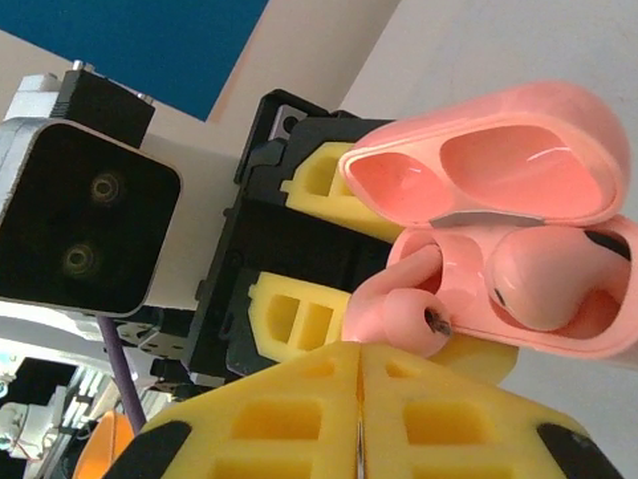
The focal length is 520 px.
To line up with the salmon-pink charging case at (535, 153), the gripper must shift right.
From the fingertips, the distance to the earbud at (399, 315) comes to 1.3 centimeters.
